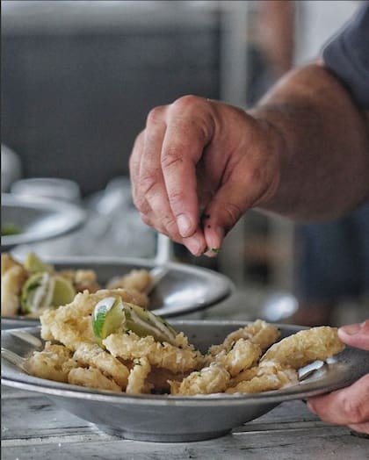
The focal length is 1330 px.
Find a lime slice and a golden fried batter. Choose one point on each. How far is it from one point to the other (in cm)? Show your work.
Lime slice: pixel (148, 324), depth ≈ 102.2 cm
Golden fried batter: pixel (154, 351), depth ≈ 98.1 cm
Gap in the image plane ≈ 1.8 cm
Depth gap = 102.2 - 98.1 = 4.1 cm
Distance = √(gap in the image plane² + depth gap²) = √(1.8² + 4.1²) = 4.5 cm
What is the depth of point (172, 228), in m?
1.098
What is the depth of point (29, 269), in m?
1.359
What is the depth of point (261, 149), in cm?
126.8
